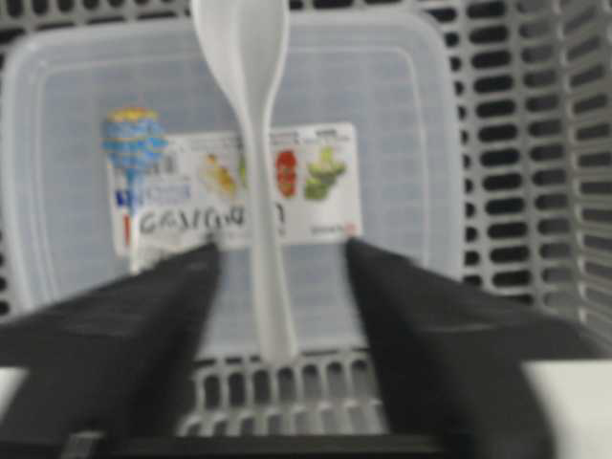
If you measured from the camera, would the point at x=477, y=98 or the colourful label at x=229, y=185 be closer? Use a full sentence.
Comparing the point at x=477, y=98 and the colourful label at x=229, y=185, the smaller distance from the camera belongs to the colourful label at x=229, y=185.
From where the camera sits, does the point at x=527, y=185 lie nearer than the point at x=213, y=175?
No.
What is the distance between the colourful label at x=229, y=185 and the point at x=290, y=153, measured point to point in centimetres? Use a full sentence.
The colourful label at x=229, y=185 and the point at x=290, y=153 sit about 3.1 centimeters from each other.
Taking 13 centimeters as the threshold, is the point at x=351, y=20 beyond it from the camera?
Yes.
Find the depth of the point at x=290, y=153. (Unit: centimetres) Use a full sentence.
The point at x=290, y=153 has a depth from the camera of 27.1 centimeters.
